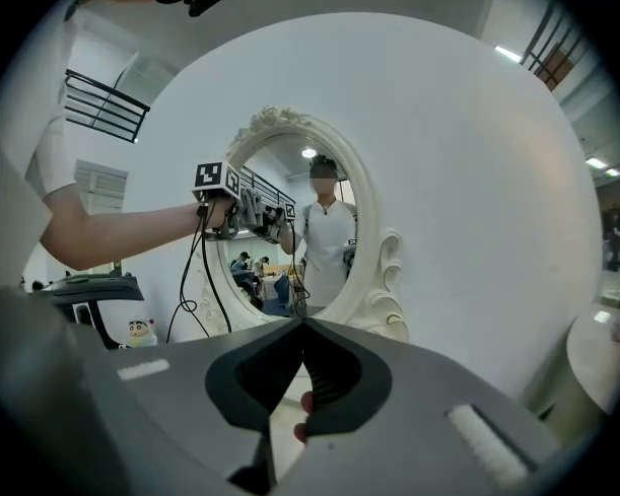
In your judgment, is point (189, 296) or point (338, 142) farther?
point (189, 296)

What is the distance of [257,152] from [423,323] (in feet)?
2.225

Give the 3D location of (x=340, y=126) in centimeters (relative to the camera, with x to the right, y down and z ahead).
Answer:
(7.9, -30.8, 32.5)

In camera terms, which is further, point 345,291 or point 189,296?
point 189,296

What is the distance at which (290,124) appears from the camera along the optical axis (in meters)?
0.364

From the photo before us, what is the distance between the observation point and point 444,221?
26.9 cm

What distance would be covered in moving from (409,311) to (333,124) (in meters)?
0.486

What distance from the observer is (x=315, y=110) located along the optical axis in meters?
0.342

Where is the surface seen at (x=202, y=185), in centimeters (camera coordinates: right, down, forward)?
(-19.7, -11.5, 23.5)

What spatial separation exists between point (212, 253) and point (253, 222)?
7.61 inches

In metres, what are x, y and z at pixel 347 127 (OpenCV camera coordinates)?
(0.096, -0.302, 0.321)

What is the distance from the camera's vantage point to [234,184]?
0.936 ft

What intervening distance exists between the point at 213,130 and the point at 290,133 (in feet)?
1.221

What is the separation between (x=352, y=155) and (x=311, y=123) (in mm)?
157

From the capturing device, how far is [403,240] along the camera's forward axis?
0.295 m

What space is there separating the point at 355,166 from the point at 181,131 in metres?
0.969

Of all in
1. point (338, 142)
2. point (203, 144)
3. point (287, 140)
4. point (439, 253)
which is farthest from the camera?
point (203, 144)

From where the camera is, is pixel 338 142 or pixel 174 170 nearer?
pixel 338 142

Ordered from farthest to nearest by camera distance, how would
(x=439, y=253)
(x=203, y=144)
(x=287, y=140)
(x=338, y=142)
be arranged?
(x=203, y=144) > (x=287, y=140) > (x=338, y=142) > (x=439, y=253)

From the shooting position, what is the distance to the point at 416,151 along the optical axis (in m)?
0.280

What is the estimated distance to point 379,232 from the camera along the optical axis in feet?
0.998

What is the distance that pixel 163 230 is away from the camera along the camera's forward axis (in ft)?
0.689

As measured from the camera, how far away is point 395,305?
29.8cm
